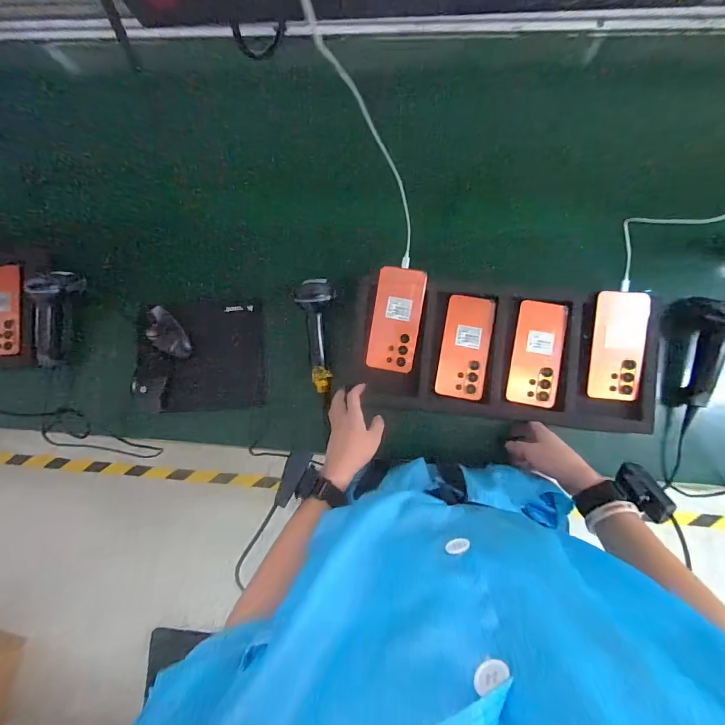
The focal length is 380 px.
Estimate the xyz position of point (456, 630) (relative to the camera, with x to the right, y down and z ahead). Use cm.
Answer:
(5.7, 16.1, 22.9)

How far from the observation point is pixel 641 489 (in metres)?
0.456

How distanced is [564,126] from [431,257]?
0.245 meters

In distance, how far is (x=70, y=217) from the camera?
0.640 metres

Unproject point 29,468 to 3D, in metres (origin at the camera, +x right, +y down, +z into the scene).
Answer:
(-1.236, 0.394, 1.410)

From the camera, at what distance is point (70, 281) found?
673mm

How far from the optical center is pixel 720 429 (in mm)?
634

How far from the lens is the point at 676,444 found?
614 mm

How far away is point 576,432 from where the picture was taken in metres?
0.616

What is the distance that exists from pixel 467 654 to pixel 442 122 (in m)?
0.605

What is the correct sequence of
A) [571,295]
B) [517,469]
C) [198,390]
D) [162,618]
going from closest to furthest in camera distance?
[517,469] → [571,295] → [198,390] → [162,618]

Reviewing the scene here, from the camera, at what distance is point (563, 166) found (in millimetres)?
547

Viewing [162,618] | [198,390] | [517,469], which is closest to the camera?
[517,469]

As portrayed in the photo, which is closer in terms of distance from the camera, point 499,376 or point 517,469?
point 517,469

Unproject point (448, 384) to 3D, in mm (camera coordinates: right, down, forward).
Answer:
(142, 37, 628)

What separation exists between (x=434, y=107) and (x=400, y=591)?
0.585 m

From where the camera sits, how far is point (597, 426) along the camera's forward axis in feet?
1.996

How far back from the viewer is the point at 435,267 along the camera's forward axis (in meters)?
0.622

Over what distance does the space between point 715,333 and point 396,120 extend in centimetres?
56.8

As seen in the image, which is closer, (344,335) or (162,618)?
(344,335)

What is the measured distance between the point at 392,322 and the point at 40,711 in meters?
1.878

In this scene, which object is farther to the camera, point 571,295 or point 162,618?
point 162,618

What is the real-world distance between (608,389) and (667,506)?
20.8 centimetres
